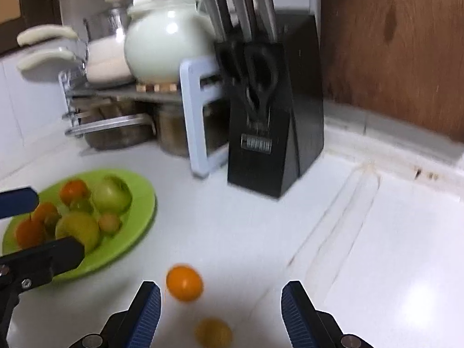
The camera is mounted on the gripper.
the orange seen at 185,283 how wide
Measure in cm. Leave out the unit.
3.4
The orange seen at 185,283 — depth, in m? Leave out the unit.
0.231
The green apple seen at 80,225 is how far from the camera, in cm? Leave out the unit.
26.7
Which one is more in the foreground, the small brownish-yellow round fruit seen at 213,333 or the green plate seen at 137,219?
small brownish-yellow round fruit
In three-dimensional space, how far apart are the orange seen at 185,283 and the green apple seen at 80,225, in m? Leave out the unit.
0.129
